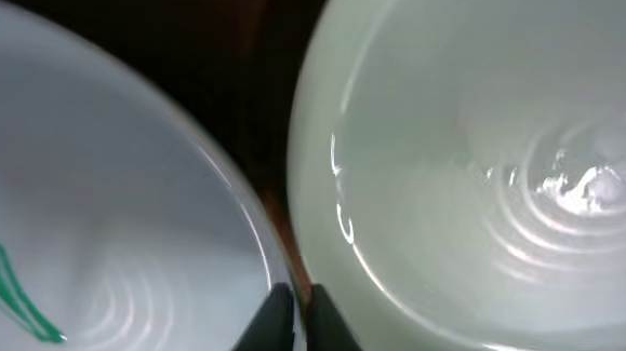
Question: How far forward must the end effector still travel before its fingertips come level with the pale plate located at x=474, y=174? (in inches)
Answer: 1.1

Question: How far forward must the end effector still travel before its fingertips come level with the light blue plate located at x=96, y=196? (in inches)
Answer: 1.0

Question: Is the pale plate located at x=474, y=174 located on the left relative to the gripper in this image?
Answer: No

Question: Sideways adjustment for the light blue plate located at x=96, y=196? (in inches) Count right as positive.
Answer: -2.5

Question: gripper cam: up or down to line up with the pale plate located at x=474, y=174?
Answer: up

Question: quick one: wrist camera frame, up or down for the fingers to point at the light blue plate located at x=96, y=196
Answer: up

